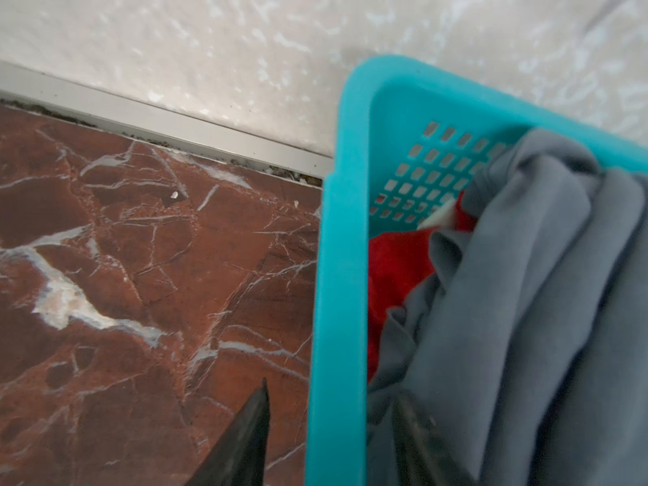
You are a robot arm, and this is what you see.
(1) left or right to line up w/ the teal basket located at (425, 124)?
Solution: Right!
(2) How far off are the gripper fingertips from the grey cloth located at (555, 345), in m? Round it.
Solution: Looks like 0.08 meters.
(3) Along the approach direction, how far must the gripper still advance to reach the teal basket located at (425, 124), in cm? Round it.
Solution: 9 centimeters or so.
